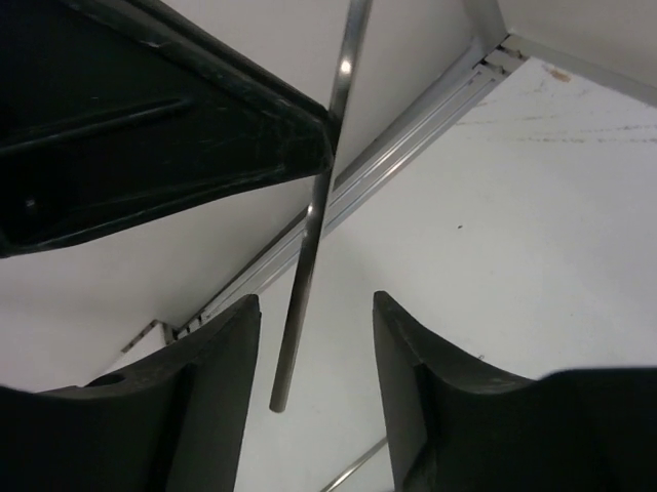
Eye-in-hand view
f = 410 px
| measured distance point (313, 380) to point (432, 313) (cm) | 16.5 |
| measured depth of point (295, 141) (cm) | 10.2 |
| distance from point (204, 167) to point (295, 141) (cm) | 2.4 |
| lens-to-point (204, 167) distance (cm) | 10.3 |
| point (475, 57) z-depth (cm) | 62.3 |
